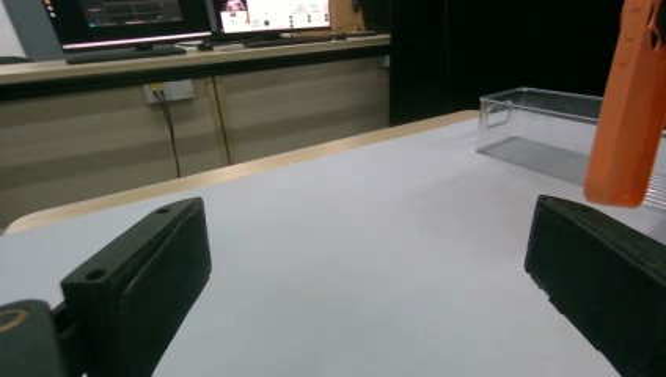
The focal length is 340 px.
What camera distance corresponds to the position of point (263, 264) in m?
0.270

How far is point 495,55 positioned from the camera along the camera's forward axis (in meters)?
1.219

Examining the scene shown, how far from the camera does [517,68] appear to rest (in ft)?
3.759

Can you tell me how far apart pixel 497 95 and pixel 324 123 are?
4.389ft

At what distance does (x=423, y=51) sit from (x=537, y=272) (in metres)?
1.492

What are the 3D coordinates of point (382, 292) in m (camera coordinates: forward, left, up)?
(0.236, -0.035, -0.073)

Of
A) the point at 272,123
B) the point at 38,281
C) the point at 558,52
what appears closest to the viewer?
the point at 38,281

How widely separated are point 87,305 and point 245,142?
155.6 cm

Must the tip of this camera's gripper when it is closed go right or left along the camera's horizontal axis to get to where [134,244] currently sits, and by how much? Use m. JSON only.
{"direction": "left", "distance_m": 0.050}

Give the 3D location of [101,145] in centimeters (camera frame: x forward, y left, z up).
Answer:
(123.4, 84.4, 15.6)

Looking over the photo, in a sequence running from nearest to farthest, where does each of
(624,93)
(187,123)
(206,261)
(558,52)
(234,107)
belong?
(206,261), (624,93), (558,52), (187,123), (234,107)

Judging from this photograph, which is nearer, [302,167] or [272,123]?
[302,167]

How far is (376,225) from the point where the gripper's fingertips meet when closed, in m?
0.203

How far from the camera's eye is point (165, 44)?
154.0 centimetres

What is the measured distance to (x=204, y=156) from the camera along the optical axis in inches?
57.13

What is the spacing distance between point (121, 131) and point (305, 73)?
799mm

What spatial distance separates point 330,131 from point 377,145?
1.291 meters

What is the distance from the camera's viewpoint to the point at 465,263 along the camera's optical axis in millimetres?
260

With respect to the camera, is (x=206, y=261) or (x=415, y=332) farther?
(x=415, y=332)

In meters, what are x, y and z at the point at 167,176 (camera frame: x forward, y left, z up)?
(1.393, 0.678, 0.046)

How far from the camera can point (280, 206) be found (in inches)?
13.84

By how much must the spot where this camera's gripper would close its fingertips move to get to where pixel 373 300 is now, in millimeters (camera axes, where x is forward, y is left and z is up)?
(117, -17, -70)

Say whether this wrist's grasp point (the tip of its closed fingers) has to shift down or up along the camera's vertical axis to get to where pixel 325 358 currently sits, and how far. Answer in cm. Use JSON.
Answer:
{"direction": "down", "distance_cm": 9.0}

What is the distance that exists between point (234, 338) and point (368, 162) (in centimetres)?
29.0

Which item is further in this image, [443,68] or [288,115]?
[288,115]

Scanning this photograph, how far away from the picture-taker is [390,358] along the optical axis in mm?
190

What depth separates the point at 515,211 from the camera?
0.323 metres
